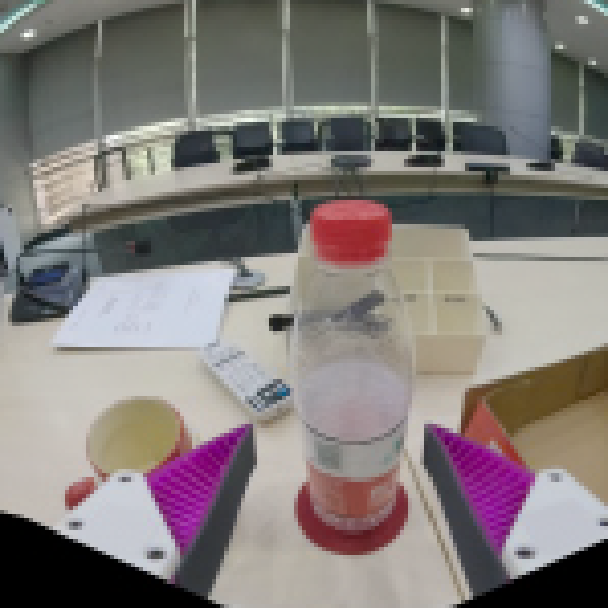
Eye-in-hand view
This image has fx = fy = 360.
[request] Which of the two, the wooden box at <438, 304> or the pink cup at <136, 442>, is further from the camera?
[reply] The wooden box.
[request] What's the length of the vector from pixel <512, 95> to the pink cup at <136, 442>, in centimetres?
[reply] 447 centimeters.
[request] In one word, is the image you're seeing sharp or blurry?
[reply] Blurry
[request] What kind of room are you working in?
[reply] A conference or meeting room
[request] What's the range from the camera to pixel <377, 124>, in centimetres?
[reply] 460 centimeters.
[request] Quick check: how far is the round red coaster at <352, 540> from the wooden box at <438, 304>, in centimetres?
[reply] 27 centimeters.
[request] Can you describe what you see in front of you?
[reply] A clear plastic bottle with a red cap stands on a red coaster between two purple gripper fingers, with a mug, a remote control, paper and boxes around it on a table.
